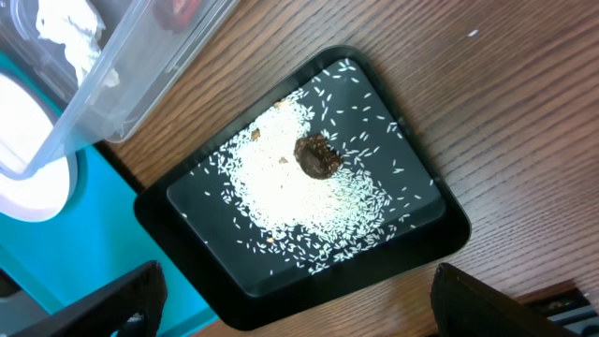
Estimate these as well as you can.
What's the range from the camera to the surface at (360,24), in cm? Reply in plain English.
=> Looks like 23.6 centimetres.
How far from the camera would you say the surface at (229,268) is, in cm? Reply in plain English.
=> Somewhere near 35.5 centimetres.
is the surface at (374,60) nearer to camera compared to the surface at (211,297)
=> yep
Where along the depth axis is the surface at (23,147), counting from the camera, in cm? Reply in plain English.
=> Approximately 35.6 centimetres.
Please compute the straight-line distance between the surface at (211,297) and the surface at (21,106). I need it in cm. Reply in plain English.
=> I'd say 30.1 centimetres.
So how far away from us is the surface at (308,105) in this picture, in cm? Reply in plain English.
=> Looks like 26.4 centimetres.
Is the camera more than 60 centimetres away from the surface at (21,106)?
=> nope
